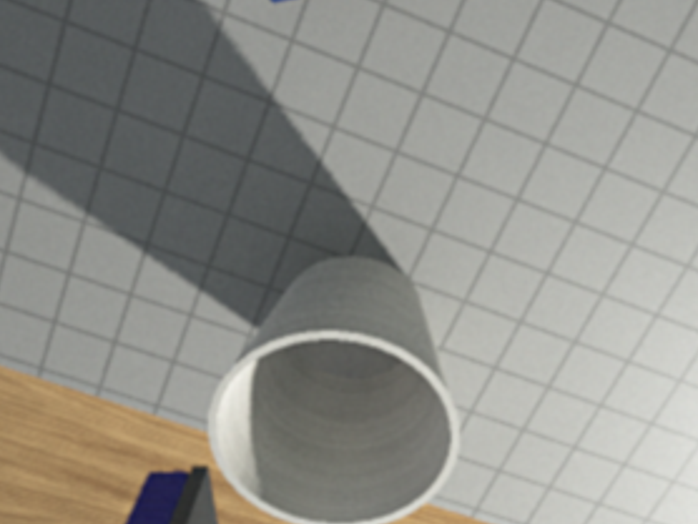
Give me the range from the camera to the cup at (337, 402).
A) 391 mm
B) 845 mm
C) 3956 mm
D) 1829 mm
A
how far is it the cup at (337, 402) to the spot at pixel (428, 56)
A) 47 mm
B) 85 mm
C) 153 mm
D) 277 mm
C
Depth to the spot at pixel (538, 312), please.
A) 381 mm
B) 741 mm
C) 196 mm
A
What distance separates the spot at pixel (330, 297) from the camera?
A) 613 mm
B) 334 mm
C) 181 mm
D) 1128 mm
B
